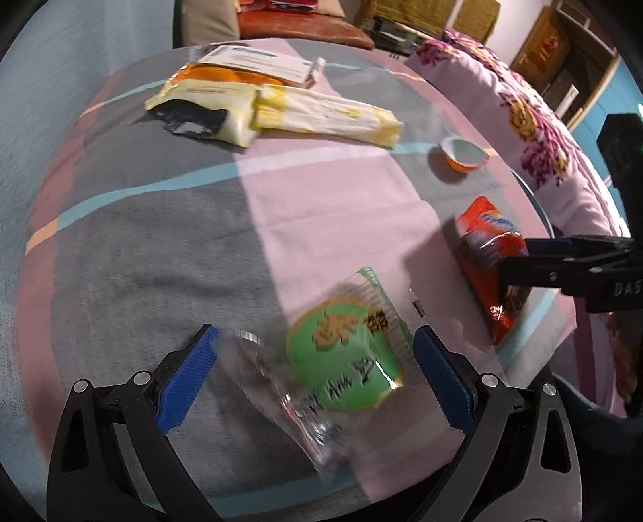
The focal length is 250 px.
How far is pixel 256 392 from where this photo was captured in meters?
0.10

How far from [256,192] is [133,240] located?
0.09m

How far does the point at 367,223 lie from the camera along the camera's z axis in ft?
0.53

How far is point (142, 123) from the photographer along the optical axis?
16.8 cm

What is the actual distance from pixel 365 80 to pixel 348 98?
82 mm

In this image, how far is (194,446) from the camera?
0.09 m

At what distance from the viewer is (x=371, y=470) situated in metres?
0.10

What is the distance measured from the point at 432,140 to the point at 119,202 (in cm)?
30.8

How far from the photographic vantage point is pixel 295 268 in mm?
138

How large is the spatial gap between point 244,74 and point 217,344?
24.8 cm

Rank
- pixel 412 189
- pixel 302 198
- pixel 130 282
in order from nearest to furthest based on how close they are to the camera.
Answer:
pixel 130 282 < pixel 302 198 < pixel 412 189

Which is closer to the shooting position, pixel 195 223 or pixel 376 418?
pixel 376 418

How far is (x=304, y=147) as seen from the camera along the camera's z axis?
183 mm

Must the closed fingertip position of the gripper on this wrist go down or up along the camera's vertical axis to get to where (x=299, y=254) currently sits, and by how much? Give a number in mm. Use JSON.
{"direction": "up", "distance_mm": 39}

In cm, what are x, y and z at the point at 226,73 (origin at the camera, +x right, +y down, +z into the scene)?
(-9.1, -19.5, 18.8)

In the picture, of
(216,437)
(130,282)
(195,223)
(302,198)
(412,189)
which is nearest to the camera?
(216,437)

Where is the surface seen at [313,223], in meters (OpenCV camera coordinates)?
(-0.001, -0.024, 0.153)

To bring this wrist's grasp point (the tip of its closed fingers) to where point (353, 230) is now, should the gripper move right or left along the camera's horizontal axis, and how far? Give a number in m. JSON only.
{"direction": "right", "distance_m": 0.025}

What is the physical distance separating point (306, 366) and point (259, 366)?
29 millimetres

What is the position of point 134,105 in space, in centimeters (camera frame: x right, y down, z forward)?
(-20.1, -17.4, 17.8)

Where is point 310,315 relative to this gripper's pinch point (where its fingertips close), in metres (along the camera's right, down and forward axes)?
(-0.002, -0.011, -0.026)

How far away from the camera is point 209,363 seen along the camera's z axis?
97 mm

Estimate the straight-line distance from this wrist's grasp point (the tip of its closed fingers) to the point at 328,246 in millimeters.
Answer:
48

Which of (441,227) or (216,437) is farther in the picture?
(441,227)

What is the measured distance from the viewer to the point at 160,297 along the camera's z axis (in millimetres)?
114

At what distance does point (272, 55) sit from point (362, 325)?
29.9cm

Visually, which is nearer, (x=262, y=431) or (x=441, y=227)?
(x=262, y=431)
